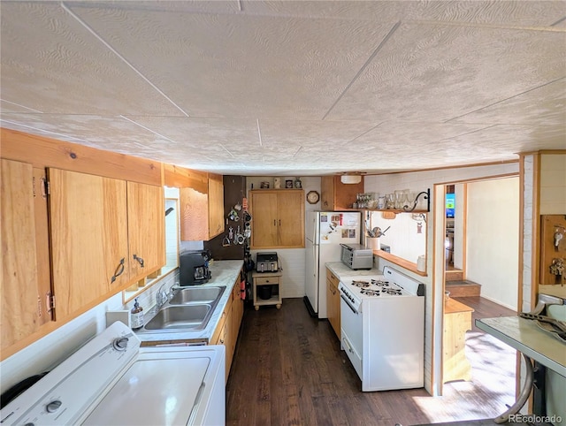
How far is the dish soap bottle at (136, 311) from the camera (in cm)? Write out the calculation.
Edge pixels: (137, 297), (137, 329)
True size ≈ 24.0 cm
Apparent size = 329 − 297 = 32 px
Focal length ≈ 250 px
Distance = focal length × true size / apparent size = 250 × 24.0 / 32 = 187.5 cm
